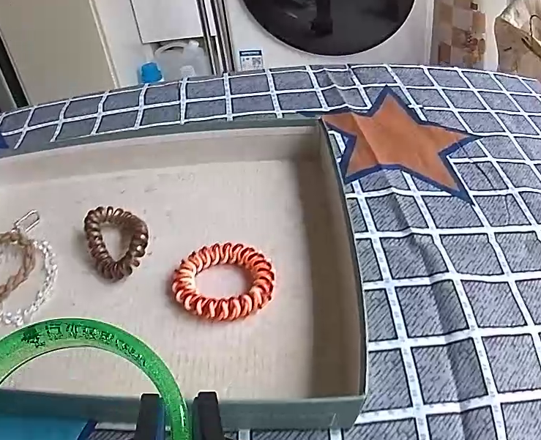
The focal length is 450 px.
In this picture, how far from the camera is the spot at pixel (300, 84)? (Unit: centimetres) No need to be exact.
The spot at pixel (300, 84) sits about 43 centimetres away.
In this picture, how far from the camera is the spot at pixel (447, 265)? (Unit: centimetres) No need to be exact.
The spot at pixel (447, 265) sits about 26 centimetres away.
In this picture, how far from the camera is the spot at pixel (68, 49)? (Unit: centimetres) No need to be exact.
The spot at pixel (68, 49) sits about 96 centimetres away.
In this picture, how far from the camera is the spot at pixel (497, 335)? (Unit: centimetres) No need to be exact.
The spot at pixel (497, 335) sits about 22 centimetres away.
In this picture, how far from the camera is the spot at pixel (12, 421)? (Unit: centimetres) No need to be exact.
The spot at pixel (12, 421) sits about 19 centimetres away.
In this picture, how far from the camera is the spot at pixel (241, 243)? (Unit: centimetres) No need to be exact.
The spot at pixel (241, 243) sits about 28 centimetres away.
